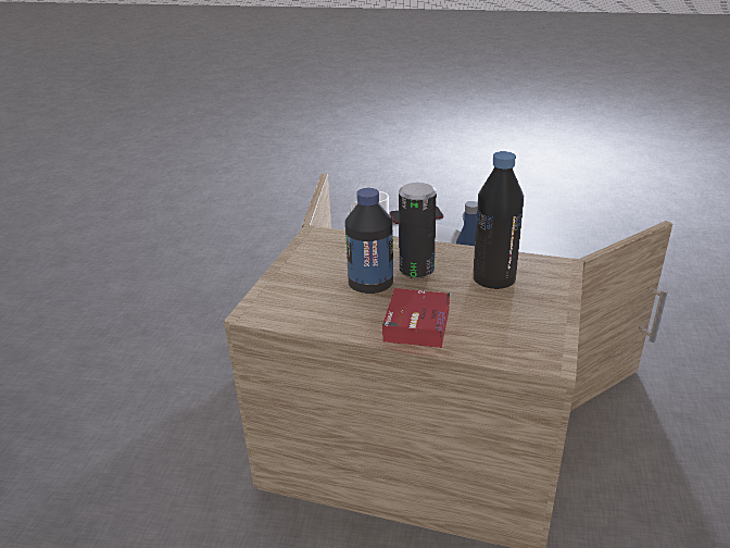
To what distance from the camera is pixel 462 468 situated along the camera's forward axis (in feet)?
2.933

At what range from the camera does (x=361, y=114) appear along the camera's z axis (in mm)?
2634

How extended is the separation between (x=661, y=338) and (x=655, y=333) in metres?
0.219

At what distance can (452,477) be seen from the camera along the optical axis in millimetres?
910

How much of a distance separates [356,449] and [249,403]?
169 mm

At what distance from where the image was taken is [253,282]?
62.57 inches

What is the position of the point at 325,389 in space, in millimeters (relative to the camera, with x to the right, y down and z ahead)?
(-54, 157, 896)

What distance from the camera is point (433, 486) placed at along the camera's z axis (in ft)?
3.052

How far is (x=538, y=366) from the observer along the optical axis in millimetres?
788

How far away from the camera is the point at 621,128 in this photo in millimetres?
2421

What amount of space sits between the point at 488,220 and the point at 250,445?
0.492 meters

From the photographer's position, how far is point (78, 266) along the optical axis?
1.677 meters

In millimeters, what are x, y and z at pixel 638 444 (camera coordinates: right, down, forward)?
(467, 291, 1105)

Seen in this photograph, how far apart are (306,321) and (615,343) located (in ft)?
1.952

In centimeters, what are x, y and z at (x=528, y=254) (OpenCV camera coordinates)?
(25.5, -3.0, 101.5)

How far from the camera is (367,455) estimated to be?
93.8 cm

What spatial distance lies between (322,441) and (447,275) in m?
0.303
